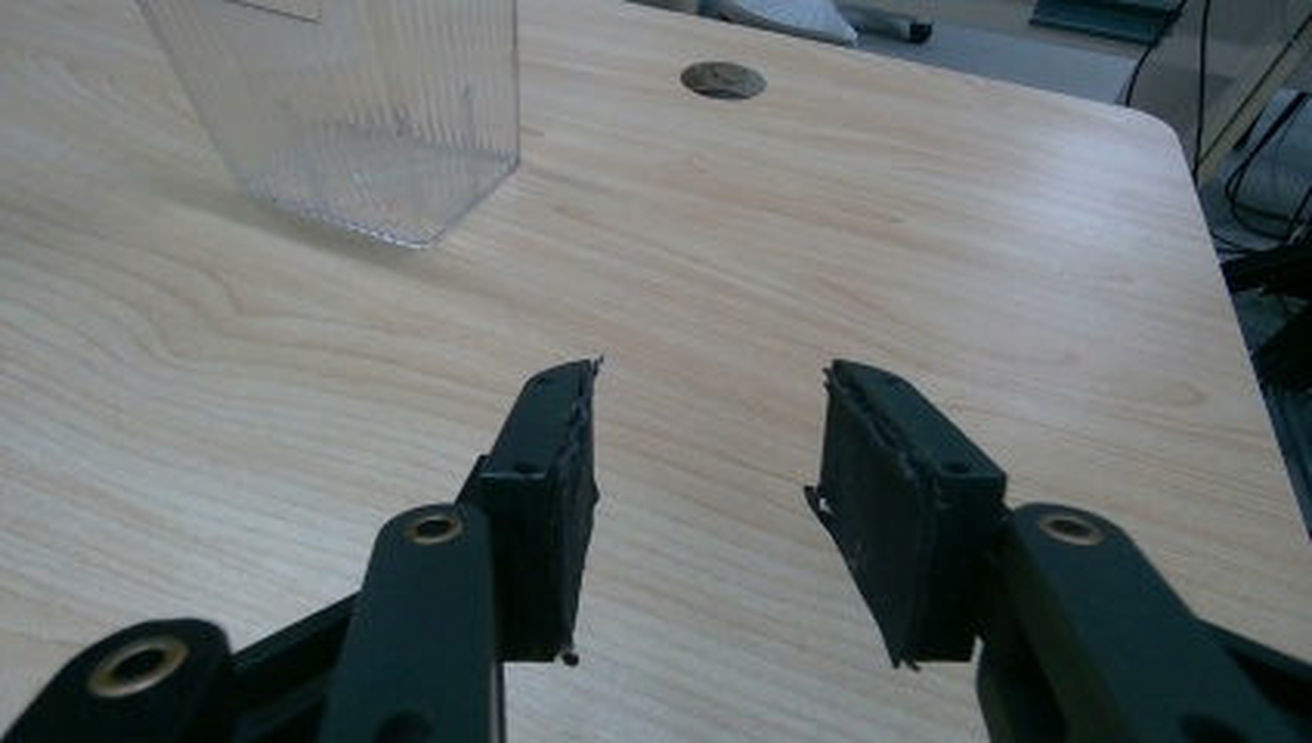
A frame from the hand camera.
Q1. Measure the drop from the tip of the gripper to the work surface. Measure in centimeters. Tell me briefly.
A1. The tips are 8.3 centimetres up.

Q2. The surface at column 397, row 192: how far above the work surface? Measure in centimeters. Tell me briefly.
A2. It's 2.5 centimetres up.

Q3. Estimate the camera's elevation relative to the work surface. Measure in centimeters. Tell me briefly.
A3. The camera is at 17.0 centimetres.

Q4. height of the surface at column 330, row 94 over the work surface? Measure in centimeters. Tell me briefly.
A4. It's 5.9 centimetres up.

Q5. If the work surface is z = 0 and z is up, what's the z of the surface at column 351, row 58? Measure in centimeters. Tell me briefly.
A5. Its height is 7.4 centimetres.

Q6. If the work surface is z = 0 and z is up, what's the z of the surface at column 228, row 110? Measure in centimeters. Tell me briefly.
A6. Its height is 4.2 centimetres.

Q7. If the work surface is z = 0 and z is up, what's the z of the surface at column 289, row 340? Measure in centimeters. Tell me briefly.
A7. It's 0.0 centimetres up.

